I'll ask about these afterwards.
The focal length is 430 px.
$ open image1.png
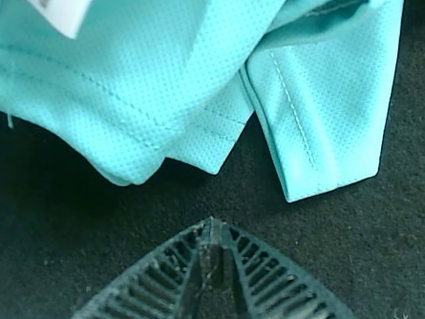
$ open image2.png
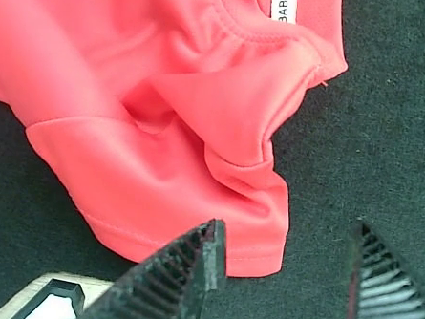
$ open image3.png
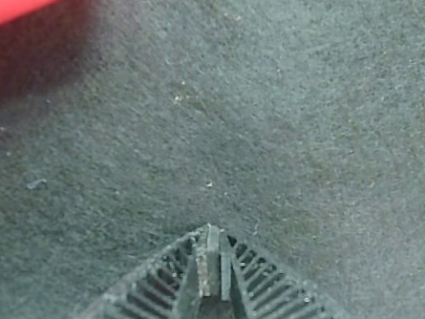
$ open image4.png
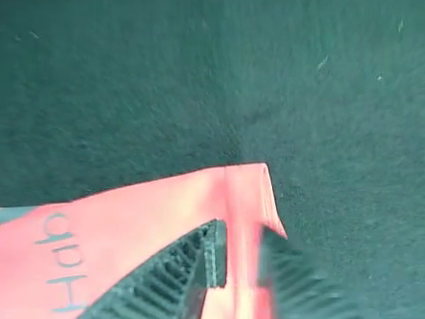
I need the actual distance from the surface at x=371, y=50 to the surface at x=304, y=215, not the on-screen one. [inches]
3 in.
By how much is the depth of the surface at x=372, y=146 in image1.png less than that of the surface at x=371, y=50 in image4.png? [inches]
2 in.
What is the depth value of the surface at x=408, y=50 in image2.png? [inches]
8 in.
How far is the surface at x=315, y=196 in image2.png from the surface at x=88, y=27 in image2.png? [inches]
5 in.
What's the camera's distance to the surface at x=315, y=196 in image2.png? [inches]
8 in.
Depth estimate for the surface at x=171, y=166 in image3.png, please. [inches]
5 in.
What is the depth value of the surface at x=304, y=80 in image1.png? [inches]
6 in.
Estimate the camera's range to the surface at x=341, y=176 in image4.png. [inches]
8 in.
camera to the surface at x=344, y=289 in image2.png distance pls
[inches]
9 in.
